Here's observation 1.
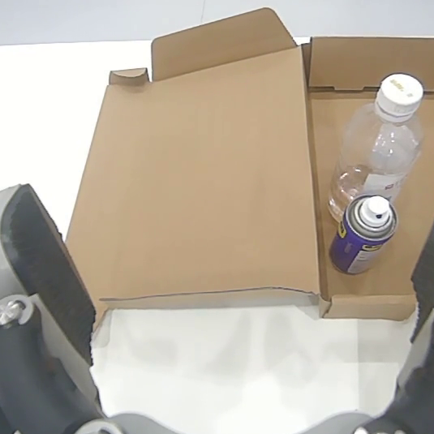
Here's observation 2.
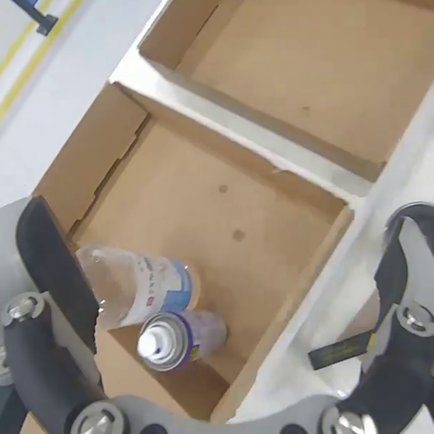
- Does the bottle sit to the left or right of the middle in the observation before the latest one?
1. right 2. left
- 1
